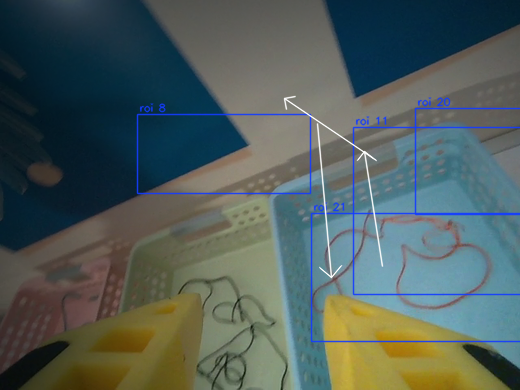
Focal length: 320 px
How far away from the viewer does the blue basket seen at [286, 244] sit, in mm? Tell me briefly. 340 mm.
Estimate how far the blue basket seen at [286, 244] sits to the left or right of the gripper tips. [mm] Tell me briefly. 26 mm right.
